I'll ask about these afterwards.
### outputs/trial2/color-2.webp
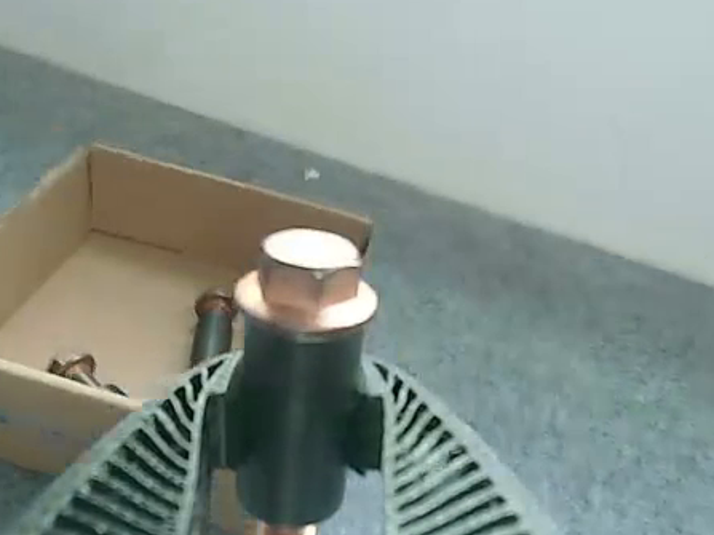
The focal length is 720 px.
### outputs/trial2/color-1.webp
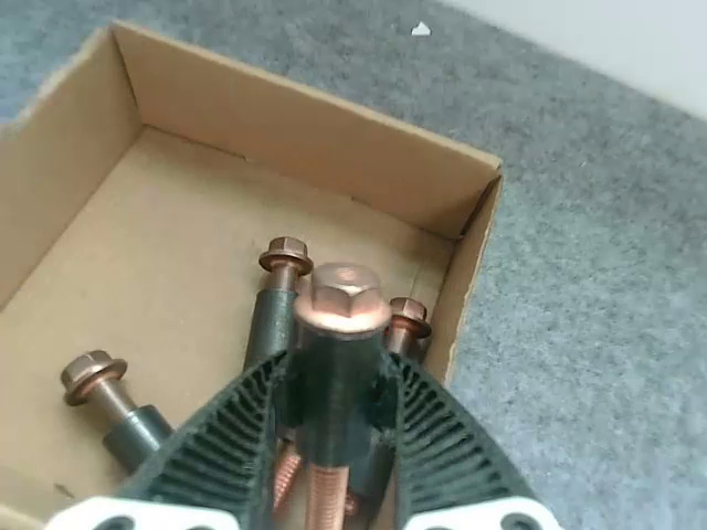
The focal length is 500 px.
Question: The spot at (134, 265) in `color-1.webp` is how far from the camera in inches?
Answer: The spot at (134, 265) in `color-1.webp` has a depth from the camera of 7.6 inches.

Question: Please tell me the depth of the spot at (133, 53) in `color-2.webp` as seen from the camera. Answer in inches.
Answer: In camera coordinates, the spot at (133, 53) in `color-2.webp` has a depth of 20.7 inches.

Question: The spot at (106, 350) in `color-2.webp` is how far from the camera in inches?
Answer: The spot at (106, 350) in `color-2.webp` lies at roughly 12.8 inches from the camera.

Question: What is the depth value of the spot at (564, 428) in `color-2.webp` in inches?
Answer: The distance between the lens and the spot at (564, 428) in `color-2.webp` is 13.5 inches.

